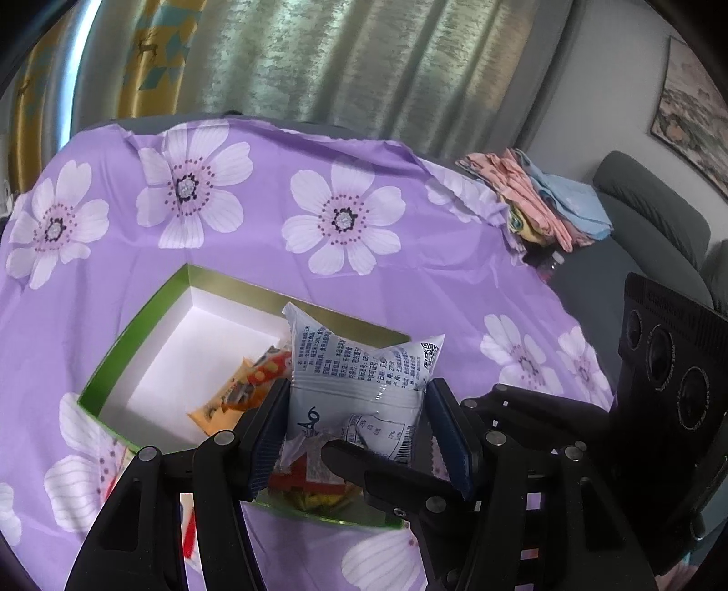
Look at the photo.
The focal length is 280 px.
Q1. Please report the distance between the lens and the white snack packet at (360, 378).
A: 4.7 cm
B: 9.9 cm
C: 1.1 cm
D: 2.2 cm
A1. B

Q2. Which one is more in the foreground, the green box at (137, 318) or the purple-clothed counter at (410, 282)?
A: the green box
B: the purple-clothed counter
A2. A

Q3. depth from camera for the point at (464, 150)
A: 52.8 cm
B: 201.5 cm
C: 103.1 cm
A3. C

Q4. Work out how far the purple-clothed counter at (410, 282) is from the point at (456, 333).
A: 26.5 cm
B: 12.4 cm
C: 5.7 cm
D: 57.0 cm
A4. B

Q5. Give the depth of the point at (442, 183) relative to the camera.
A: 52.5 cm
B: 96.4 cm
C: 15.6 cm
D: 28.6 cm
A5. A

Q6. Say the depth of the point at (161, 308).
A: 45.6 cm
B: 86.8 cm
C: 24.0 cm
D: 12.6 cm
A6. C

